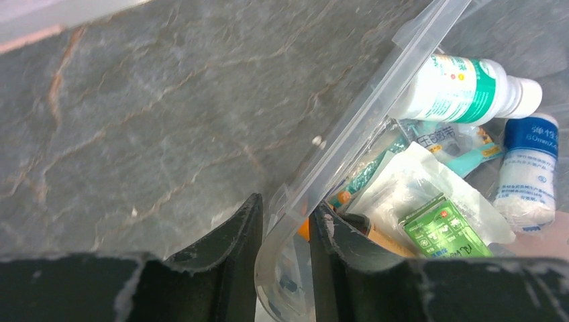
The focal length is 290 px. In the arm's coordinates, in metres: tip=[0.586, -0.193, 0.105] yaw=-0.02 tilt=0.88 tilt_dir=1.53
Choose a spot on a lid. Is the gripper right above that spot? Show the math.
Lid: pixel (532, 93)
Going straight down, the gripper lands at: (285, 198)
Offset right in the picture: about 0.164 m
Offset up in the picture: about 0.061 m
Picture right, in the arm's axes = (cos(yaw), sin(yaw)) = (cos(-0.02), sin(-0.02)) = (1.000, -0.020)
Picture up, in the arm's axes = (-sin(yaw), cos(yaw)) = (0.020, 1.000)
Move = offset right * picture right + offset up * picture up = 0.164 * (1.000, -0.020) + 0.061 * (0.020, 1.000) = (0.165, 0.058) m
Target = tip + move = (0.586, -0.193) + (0.165, 0.058) = (0.751, -0.135) m
Length of the move = sqrt(0.165^2 + 0.058^2) = 0.175 m
Lined up (within 0.02 m)? 0.175 >= 0.02, so no
